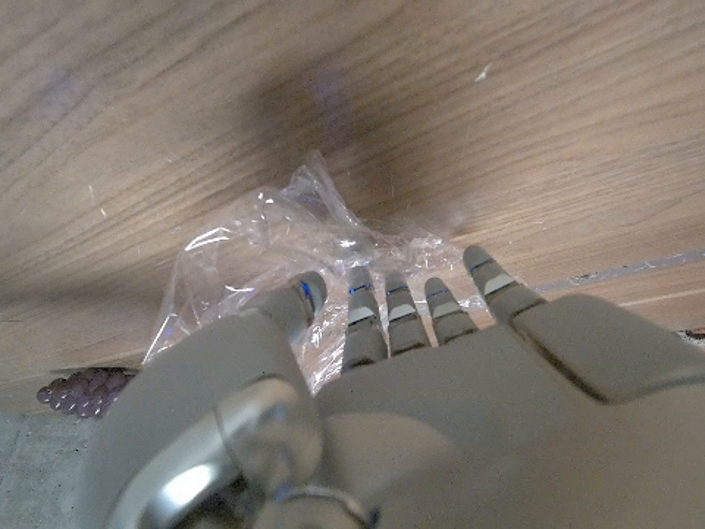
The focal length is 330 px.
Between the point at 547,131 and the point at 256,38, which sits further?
the point at 547,131

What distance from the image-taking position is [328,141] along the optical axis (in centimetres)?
14.5

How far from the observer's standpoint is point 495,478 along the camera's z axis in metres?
0.052

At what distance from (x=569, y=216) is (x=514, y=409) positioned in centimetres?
18.4

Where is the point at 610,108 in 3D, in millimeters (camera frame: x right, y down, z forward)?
(109, -61, 136)

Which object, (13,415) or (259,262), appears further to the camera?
(13,415)

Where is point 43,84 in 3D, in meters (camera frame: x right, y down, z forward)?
(-0.109, -0.058, 0.119)

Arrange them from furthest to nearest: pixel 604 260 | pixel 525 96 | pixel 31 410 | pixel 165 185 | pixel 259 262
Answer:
pixel 31 410
pixel 604 260
pixel 259 262
pixel 165 185
pixel 525 96

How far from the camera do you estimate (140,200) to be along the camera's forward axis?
17.1 centimetres

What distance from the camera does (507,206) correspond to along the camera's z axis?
0.189 metres

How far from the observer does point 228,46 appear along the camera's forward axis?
111 millimetres

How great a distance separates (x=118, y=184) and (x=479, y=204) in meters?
0.188

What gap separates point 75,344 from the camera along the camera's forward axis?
355mm

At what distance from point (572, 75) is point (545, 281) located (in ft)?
0.635

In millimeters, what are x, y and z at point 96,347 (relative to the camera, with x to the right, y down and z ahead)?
(-284, 85, 367)

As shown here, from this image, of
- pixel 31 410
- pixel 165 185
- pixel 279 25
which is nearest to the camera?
pixel 279 25

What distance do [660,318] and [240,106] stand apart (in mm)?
507

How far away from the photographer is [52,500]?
748 millimetres

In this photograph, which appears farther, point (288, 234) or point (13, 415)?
point (13, 415)

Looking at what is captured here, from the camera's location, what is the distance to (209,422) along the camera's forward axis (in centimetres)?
5.2

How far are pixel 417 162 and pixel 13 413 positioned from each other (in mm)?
1012

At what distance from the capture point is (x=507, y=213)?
195 mm

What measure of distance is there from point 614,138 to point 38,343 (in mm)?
504
